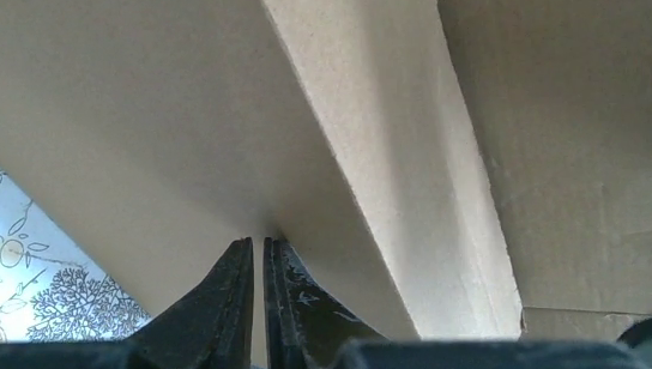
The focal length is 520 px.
- I want to know how far point 267,129 is from the camera.
- It's about 11 centimeters away.
- Now determine: point 217,319 or point 632,79, which is farther from the camera?
- That's point 632,79.
- Give an estimate of the distance between point 73,171 and point 231,46.
- Around 11 centimeters, point to point.
- Who's closer to the camera, point 231,46 or point 399,292?
- Going with point 231,46.
- Which is closer to the camera if you compare point 73,171 and point 373,276?
- Point 373,276, I think.
- Next, the distance between point 373,276 and point 632,79.
- 8 centimeters or so.
